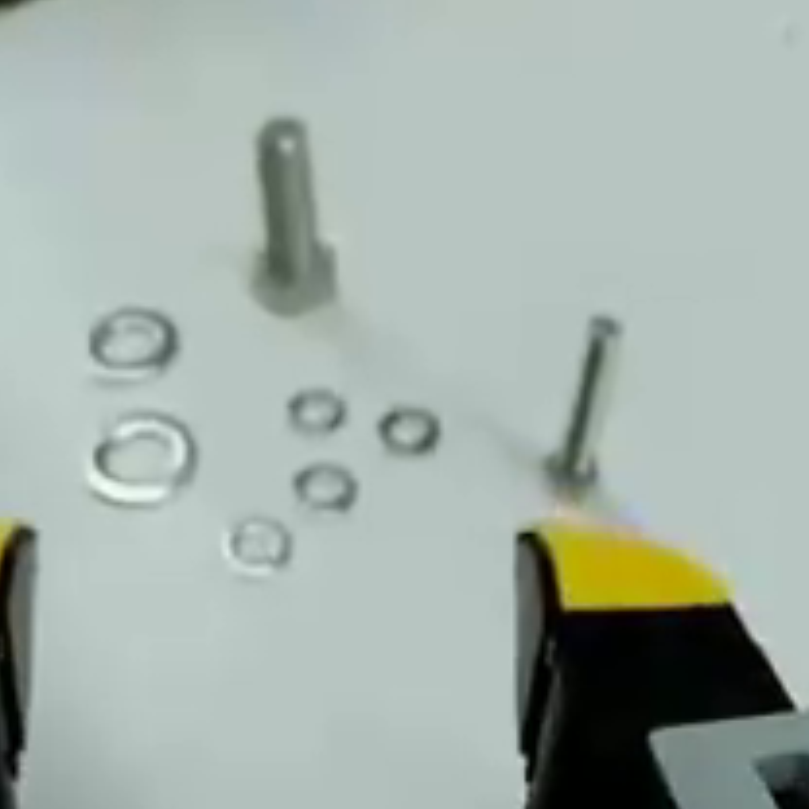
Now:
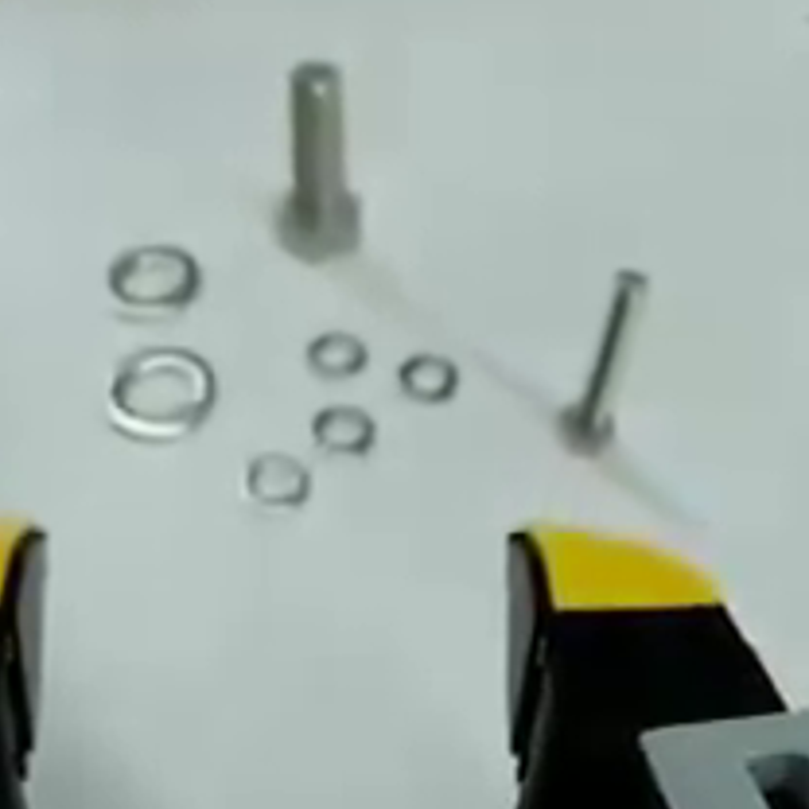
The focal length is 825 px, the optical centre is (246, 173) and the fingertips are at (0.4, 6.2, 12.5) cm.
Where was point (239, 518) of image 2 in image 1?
[222, 582]
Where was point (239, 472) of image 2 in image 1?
[221, 535]
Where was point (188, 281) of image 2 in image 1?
[166, 344]
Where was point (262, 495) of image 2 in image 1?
[244, 558]
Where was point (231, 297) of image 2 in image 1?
[209, 357]
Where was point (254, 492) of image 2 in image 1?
[237, 554]
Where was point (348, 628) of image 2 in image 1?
[334, 686]
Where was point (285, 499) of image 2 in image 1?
[268, 561]
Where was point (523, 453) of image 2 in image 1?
[506, 501]
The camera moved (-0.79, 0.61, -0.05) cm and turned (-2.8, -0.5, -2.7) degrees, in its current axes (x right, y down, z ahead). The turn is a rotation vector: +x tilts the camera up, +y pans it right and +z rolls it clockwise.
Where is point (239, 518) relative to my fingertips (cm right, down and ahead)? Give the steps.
Same point in image 1: (222, 582)
Lens distortion: too large to triangulate
Depth: about 20.7 cm
Right of the camera: about -0.2 cm
Down from the camera: about 9.2 cm
Offset = (right, down, depth) - fingertips = (-0.2, 9.2, 20.7) - (0.4, 6.2, 12.5) = (-0.6, 3.0, 8.2) cm
If I closed now, would that point be between the fingertips? no
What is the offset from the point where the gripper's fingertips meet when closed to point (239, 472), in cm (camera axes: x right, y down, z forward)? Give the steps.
Same point in image 1: (221, 535)
Lens distortion: too large to triangulate
Depth: about 21.9 cm
Right of the camera: about -0.2 cm
Down from the camera: about 8.3 cm
Offset = (right, down, depth) - fingertips = (-0.2, 8.3, 21.9) - (0.4, 6.2, 12.5) = (-0.6, 2.1, 9.4) cm
If I closed now, would that point be between the fingertips? no
